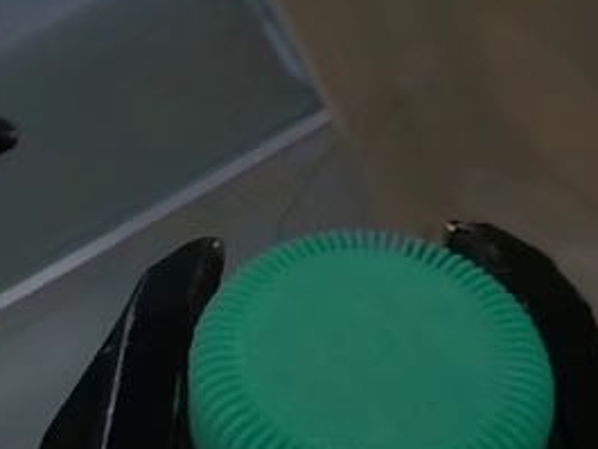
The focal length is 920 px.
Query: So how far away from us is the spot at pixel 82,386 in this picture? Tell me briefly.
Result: It's about 7.8 cm away.
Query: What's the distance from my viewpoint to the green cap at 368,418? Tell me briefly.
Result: Somewhere near 6.9 cm.
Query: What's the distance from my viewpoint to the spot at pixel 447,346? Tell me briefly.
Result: I'd estimate 7.4 cm.
